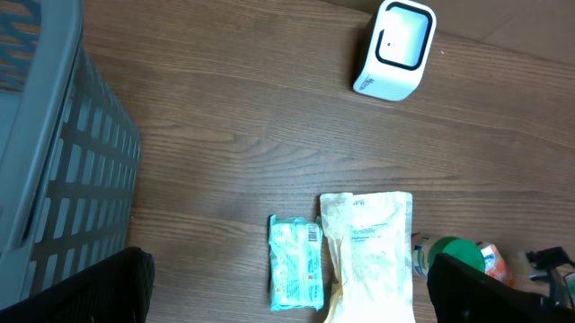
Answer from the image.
(1) If one sentence says the white barcode scanner is not left of centre and another says the white barcode scanner is not right of centre, which sentence is correct, the second or the first?
Solution: the first
(2) Someone who gets it right says the white barcode scanner is on which side of the gripper in the camera view, left or right?
Solution: right
(3) In standard image coordinates, where y grows downward, which of the white barcode scanner or the teal packet at pixel (296, 233) has the larger y value?
Solution: the teal packet
